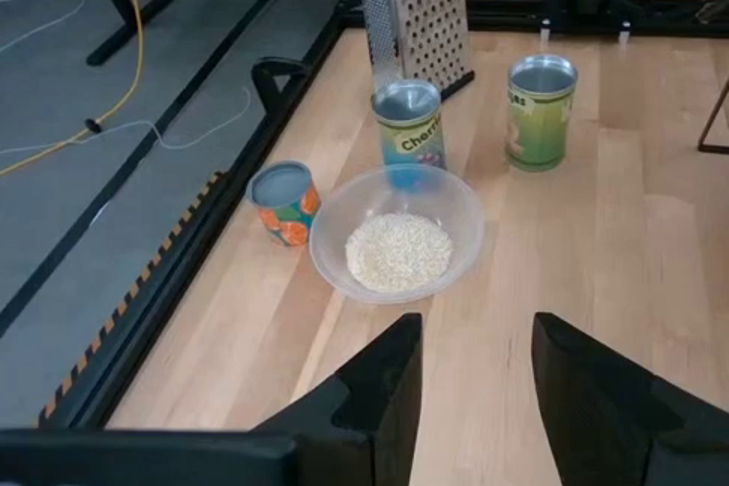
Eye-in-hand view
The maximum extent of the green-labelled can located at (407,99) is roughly 8.1cm.
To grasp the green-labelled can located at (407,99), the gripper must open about 5.8cm.
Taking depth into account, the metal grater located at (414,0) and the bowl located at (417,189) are 20.7cm apart.
